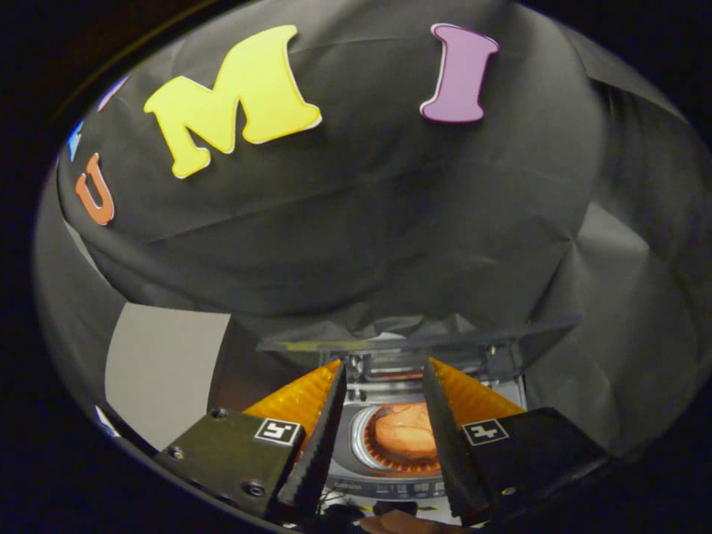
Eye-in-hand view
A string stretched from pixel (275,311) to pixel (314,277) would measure 23.3 centimetres.
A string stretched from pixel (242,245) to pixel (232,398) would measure 40.4 centimetres.
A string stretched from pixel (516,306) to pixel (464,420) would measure 66.5 centimetres.
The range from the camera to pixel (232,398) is 21.6 centimetres.
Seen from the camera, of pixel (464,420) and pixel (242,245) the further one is pixel (242,245).
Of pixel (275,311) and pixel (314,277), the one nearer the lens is pixel (314,277).
